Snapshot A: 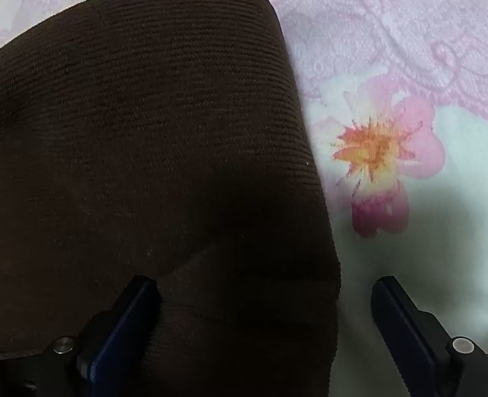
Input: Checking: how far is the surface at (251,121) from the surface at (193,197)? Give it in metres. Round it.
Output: 0.03 metres
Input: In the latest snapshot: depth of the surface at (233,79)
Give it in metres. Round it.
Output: 0.09 metres
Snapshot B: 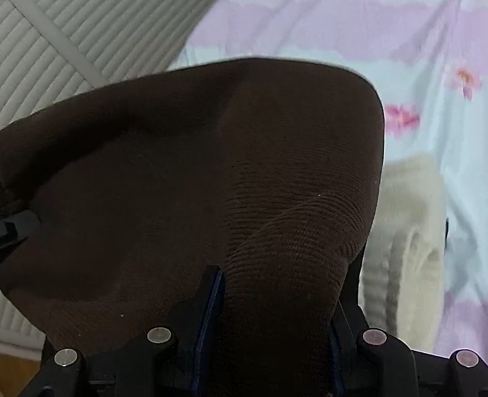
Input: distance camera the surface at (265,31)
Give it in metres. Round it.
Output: 0.45 metres
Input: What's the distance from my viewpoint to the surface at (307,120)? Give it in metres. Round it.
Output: 0.12 metres
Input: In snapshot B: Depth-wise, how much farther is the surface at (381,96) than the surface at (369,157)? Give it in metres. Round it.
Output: 0.21 metres
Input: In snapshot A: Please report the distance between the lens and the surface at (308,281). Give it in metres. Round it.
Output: 0.10 metres
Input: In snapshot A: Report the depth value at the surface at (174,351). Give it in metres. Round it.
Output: 0.10 metres
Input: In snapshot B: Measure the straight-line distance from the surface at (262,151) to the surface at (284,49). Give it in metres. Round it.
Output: 0.35 metres
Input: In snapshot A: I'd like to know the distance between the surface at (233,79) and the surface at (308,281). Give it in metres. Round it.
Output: 0.07 metres
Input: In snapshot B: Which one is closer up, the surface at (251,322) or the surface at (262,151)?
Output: The surface at (251,322)
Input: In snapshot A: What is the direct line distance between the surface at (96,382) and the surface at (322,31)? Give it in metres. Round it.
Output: 0.14 metres
